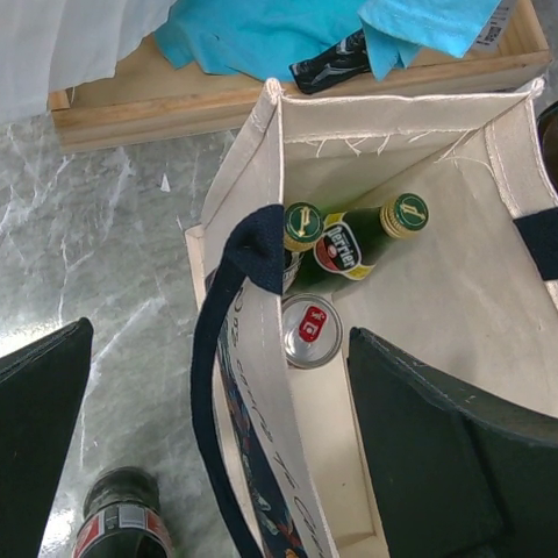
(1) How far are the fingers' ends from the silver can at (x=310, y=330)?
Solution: 17.4 centimeters
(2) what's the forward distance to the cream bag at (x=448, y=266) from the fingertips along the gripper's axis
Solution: 12.7 centimeters
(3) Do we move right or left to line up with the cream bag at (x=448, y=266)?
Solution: Right
